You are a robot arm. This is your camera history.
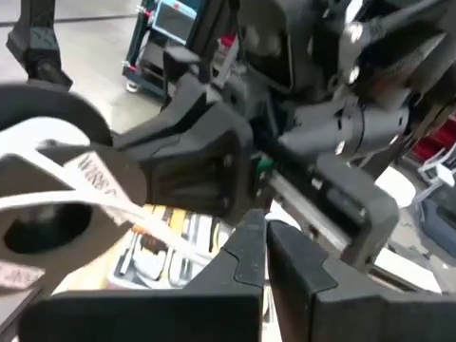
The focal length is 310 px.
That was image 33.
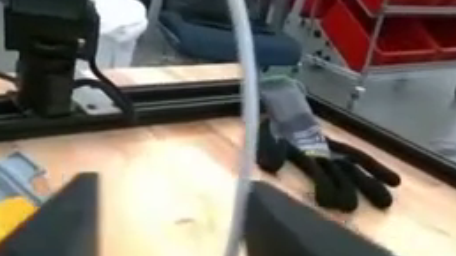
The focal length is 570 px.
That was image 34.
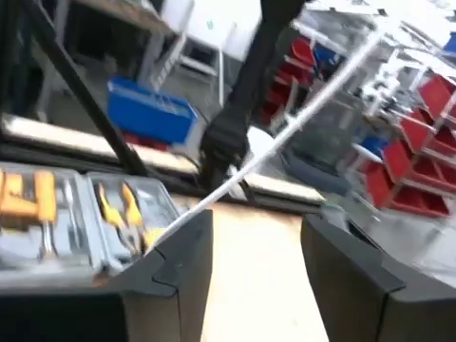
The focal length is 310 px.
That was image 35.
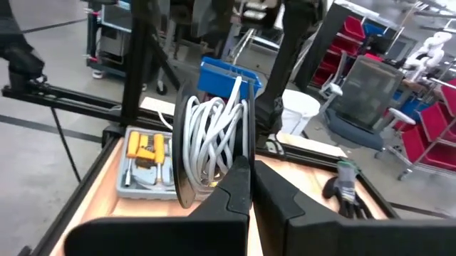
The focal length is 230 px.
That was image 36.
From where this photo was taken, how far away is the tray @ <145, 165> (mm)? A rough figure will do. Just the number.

466

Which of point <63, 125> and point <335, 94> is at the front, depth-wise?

point <63, 125>

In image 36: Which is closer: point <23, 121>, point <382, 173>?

point <23, 121>

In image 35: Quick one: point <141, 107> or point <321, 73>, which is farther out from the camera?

point <321, 73>

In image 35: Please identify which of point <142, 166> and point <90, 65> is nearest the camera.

point <142, 166>

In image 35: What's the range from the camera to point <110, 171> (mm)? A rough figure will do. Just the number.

503

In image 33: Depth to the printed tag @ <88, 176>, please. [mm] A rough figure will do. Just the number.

107

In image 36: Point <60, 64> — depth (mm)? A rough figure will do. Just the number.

2287

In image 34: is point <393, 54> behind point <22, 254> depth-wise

yes

